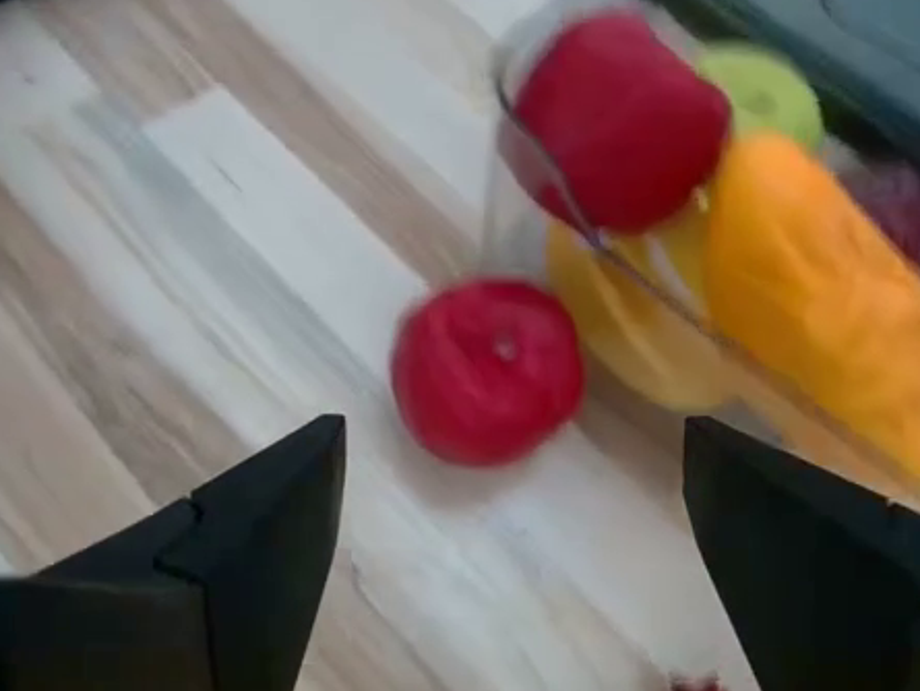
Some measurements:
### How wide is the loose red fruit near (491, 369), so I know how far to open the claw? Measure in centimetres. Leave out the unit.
6.1

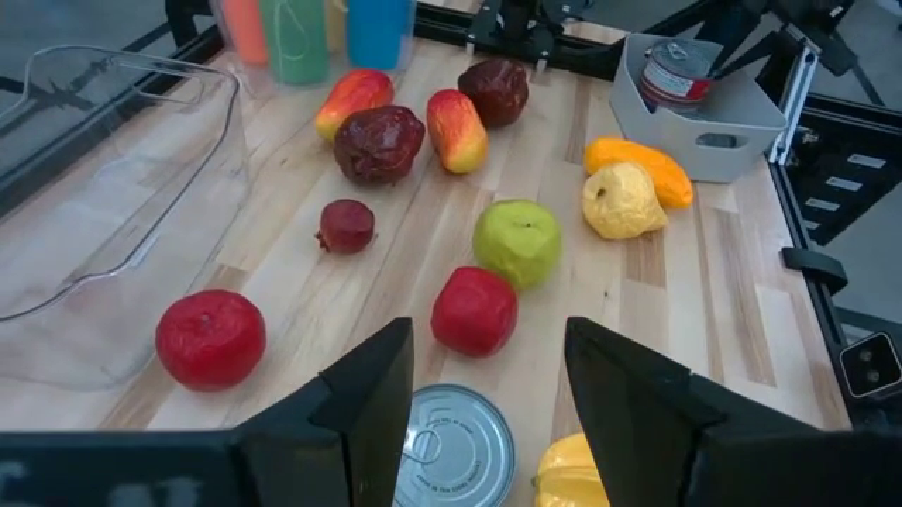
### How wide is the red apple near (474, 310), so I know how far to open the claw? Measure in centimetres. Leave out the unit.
6.3

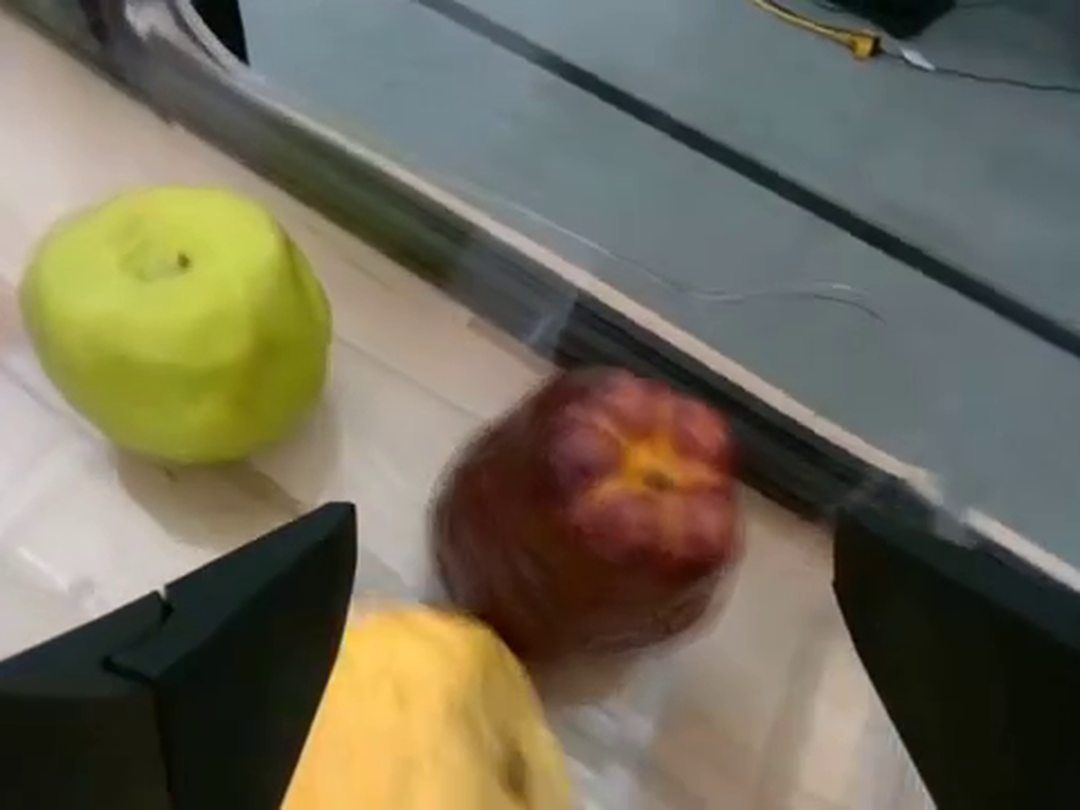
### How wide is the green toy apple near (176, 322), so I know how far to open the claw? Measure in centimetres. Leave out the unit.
6.7

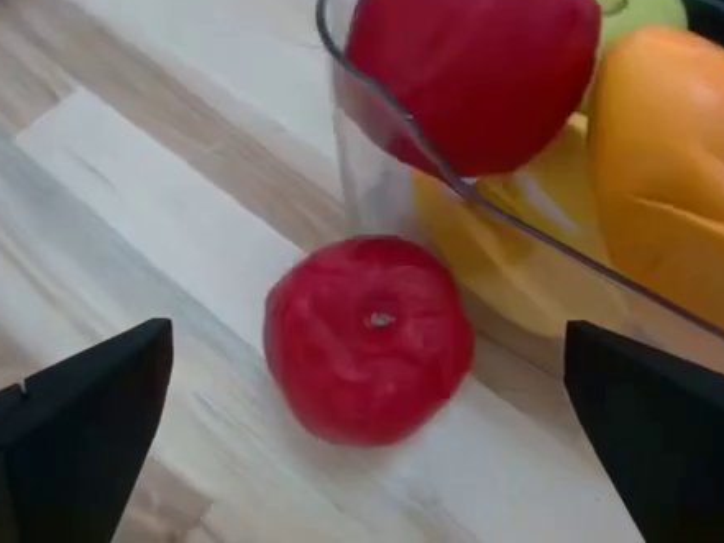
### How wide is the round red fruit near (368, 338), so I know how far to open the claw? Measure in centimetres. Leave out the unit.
6.1

